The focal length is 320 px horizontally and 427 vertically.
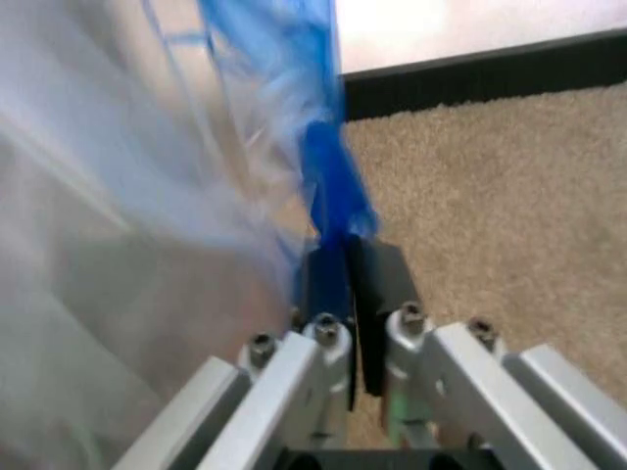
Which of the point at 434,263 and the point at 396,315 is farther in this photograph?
the point at 434,263

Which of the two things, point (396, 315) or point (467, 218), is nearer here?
point (396, 315)

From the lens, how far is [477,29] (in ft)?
1.114

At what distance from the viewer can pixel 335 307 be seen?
0.313ft

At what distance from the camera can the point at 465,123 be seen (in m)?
0.374

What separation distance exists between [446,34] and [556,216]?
0.180 m

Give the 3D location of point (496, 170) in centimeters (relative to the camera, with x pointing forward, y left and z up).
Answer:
(33.9, -19.8, 5.3)

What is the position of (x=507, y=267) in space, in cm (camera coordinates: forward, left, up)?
(29.0, -18.1, -2.2)

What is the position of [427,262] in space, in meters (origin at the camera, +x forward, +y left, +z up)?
(0.305, -0.112, -0.019)

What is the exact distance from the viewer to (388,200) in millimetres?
344

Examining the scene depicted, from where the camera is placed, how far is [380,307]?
0.304ft

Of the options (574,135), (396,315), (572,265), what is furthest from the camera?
(574,135)

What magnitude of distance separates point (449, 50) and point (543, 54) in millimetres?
106

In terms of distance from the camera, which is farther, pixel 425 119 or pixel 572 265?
pixel 425 119

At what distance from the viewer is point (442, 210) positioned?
32.8 centimetres

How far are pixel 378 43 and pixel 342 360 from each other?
12.95 inches

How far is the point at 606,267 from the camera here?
27.7cm

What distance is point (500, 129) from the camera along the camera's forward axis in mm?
363

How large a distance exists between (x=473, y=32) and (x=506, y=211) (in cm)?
14.9

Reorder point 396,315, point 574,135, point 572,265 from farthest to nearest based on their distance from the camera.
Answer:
point 574,135 > point 572,265 > point 396,315

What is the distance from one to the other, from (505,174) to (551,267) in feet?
0.287

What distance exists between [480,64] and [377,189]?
0.162 metres

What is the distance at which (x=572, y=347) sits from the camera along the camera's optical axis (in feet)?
0.825
